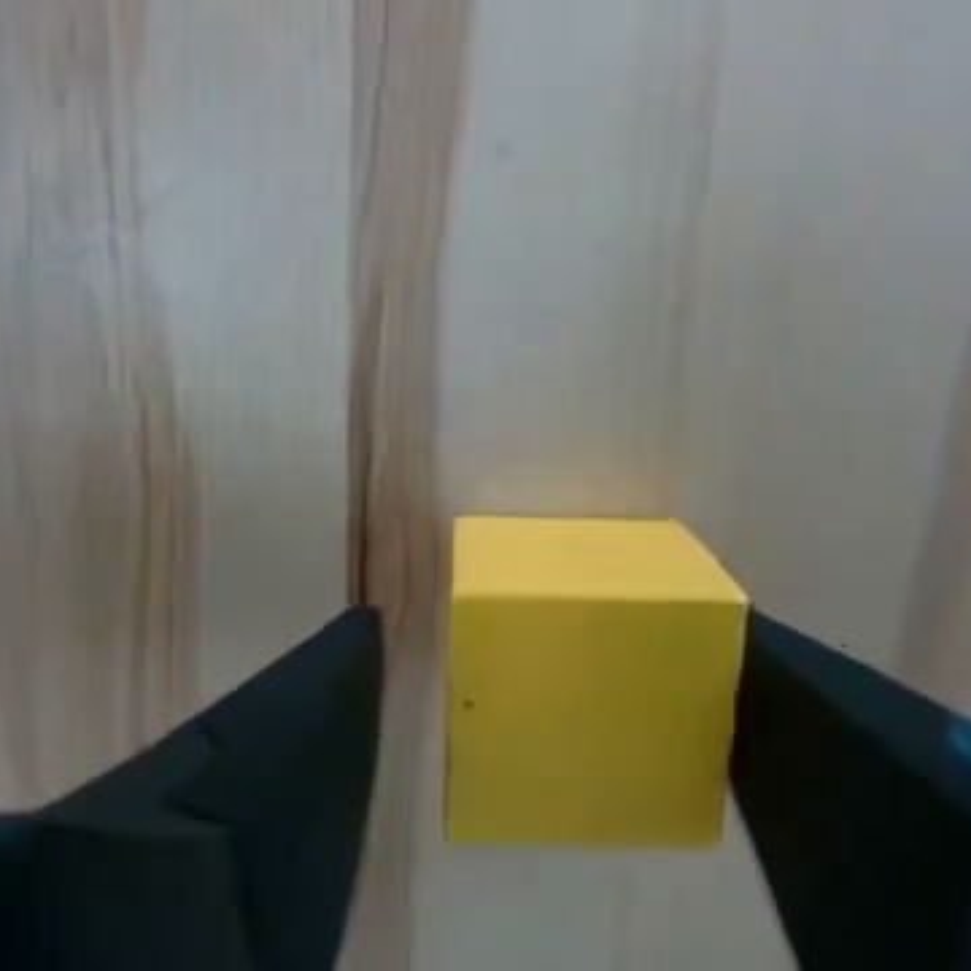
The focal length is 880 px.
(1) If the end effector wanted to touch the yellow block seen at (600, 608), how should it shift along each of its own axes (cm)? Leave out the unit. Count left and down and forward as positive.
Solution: [-0.4, -1.3, -1.5]
